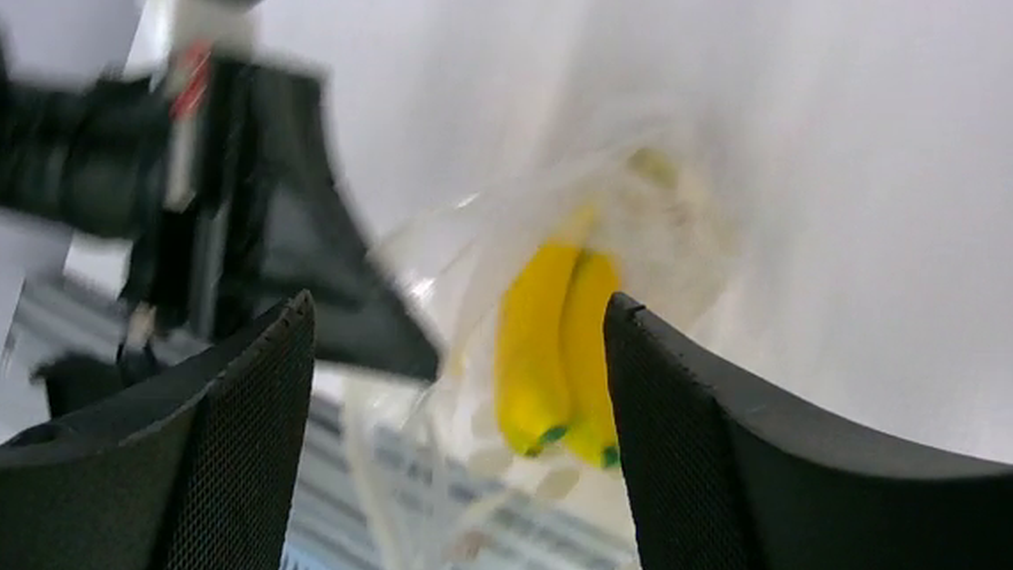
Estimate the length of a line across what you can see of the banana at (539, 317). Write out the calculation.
Physical span ≈ 13.1 cm
Endpoints: (527, 456), (546, 241)
Span in the image = √((546 - 527)² + (456 - 241)²) = 216 px
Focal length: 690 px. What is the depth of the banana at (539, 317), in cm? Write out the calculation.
Distance from the camera = focal length × physical span / span in the image = 690 × 13.1 / 216 = 41.8 cm
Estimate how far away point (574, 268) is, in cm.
41.0
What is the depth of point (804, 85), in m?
0.422
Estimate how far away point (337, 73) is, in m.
0.609
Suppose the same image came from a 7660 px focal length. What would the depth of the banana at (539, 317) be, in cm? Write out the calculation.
Distance from the camera = focal length × physical span / span in the image = 7660 × 13.1 / 216 = 464.6 cm
